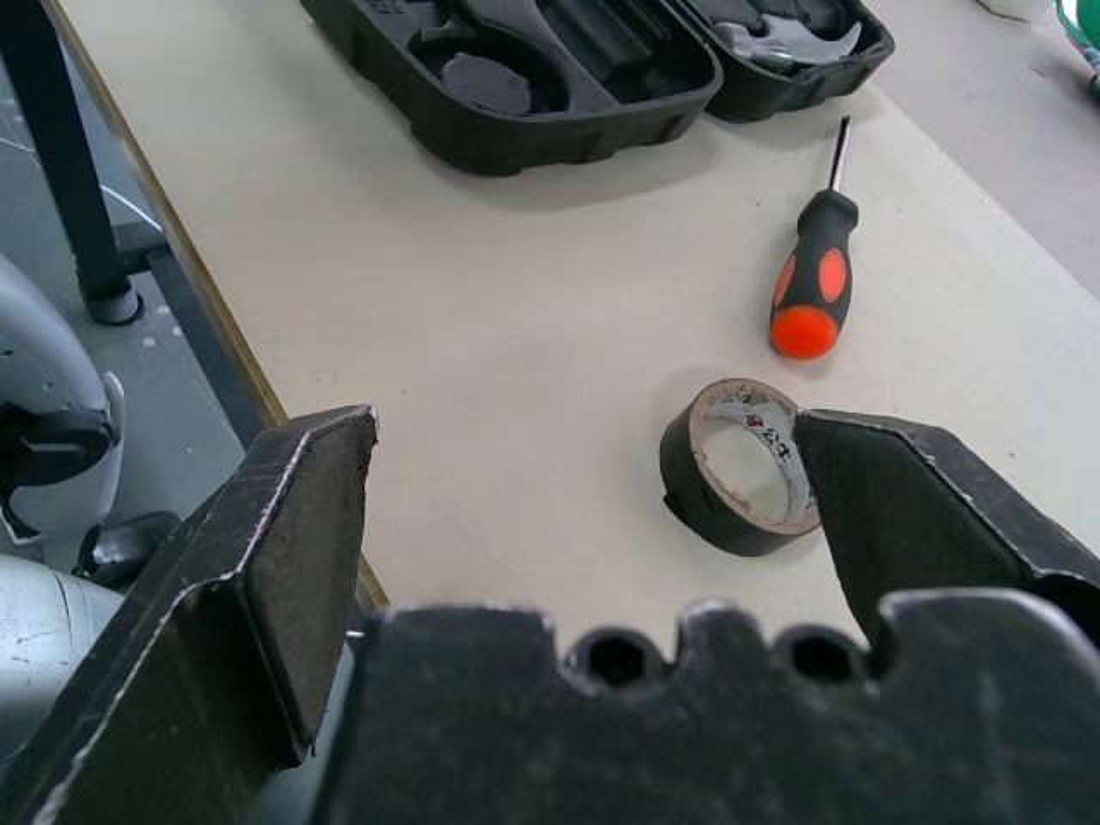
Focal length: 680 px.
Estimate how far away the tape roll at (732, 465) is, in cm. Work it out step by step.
Actual size ~ 5.2 cm
Edge pixels: (716, 383), (751, 555)
Size in the image = sqrt((751 - 716)**2 + (555 - 383)**2) = 176 px
Depth = focal length * actual size / size in the image = 680 * 5.2 / 176 = 20.1 cm
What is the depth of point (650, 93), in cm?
29.3
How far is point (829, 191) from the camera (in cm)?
29.2
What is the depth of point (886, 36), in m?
0.354
